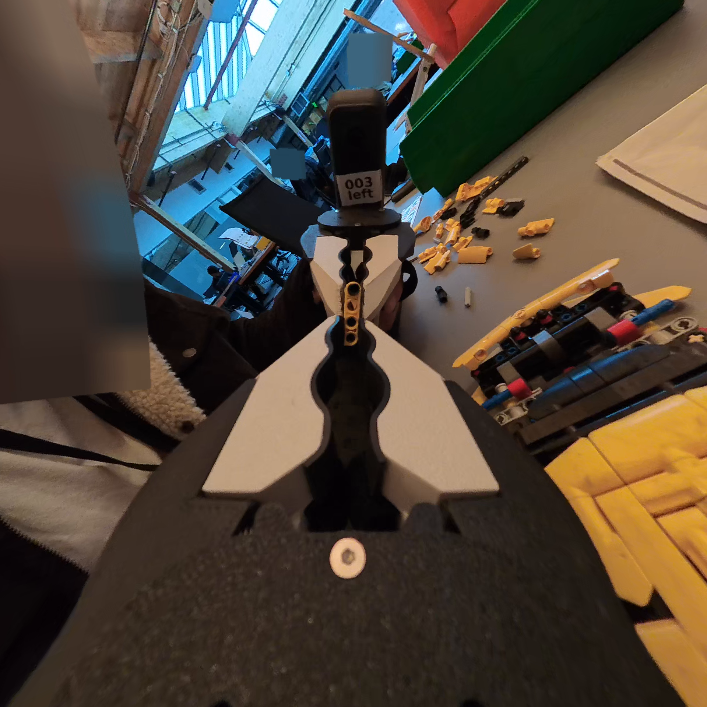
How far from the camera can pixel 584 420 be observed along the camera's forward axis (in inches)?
4.50

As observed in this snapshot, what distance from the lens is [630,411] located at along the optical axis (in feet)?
0.337

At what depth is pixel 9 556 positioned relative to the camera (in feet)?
0.645

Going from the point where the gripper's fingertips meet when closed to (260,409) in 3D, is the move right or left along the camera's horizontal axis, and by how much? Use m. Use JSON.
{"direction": "left", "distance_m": 0.025}

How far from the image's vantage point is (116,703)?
0.119ft

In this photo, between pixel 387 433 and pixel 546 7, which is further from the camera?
pixel 546 7

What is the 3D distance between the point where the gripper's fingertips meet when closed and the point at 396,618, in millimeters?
122

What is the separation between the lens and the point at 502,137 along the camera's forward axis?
380mm

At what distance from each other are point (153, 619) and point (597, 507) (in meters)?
0.098

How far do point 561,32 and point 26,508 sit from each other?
64.1cm

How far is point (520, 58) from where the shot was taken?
321mm

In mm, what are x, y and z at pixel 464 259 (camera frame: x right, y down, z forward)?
(115, -97, 306)

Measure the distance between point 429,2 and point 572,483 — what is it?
3.343ft

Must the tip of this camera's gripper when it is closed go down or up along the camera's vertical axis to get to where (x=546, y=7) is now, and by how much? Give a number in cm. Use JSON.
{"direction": "up", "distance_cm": 32.4}

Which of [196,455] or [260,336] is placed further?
[260,336]

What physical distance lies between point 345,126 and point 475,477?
0.825 ft

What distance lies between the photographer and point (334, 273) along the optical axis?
0.191 metres

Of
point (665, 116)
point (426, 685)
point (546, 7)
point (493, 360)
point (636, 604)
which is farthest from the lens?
point (546, 7)

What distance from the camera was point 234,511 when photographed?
60 millimetres

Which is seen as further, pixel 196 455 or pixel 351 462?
pixel 351 462

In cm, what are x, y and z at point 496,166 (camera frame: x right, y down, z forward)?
(18.5, -24.1, 38.4)

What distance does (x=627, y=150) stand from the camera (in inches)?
9.05

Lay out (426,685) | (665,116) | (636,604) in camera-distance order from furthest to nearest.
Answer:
(665,116), (636,604), (426,685)

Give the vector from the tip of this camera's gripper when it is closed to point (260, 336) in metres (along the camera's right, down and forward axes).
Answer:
(-0.130, -0.008, 0.264)

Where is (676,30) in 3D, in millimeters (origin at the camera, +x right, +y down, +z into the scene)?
(300, -300, 275)

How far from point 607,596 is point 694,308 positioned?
0.167m

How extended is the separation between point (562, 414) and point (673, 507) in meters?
0.053
